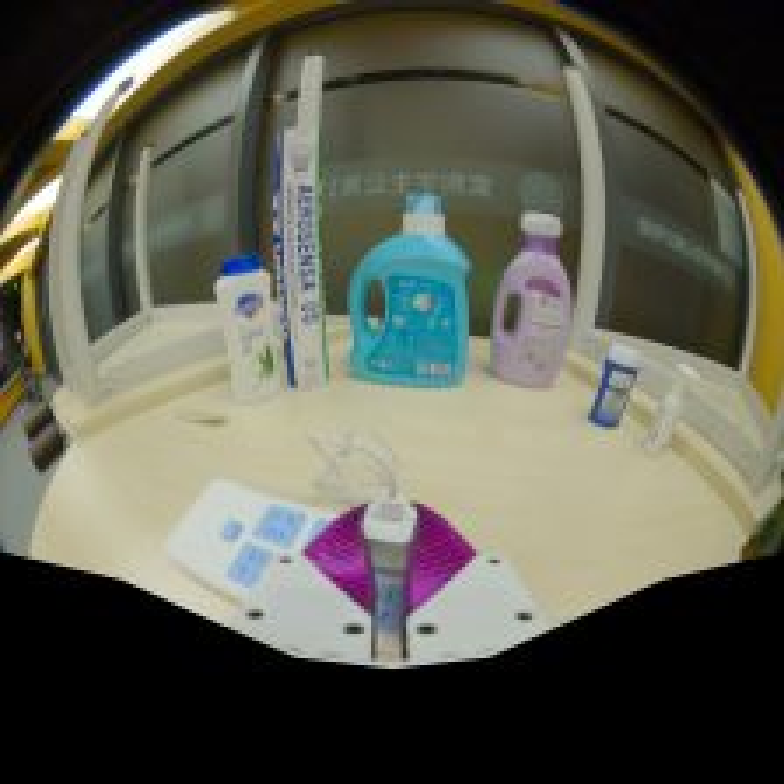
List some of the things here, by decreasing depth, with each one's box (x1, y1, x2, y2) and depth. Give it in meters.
- purple detergent bottle: [490, 214, 570, 388], 0.434 m
- blue detergent bottle: [346, 192, 472, 388], 0.422 m
- white bottle with blue cap: [214, 256, 280, 402], 0.345 m
- small blue bottle: [588, 343, 640, 427], 0.318 m
- white cable: [308, 430, 399, 504], 0.286 m
- white power strip: [164, 480, 336, 598], 0.185 m

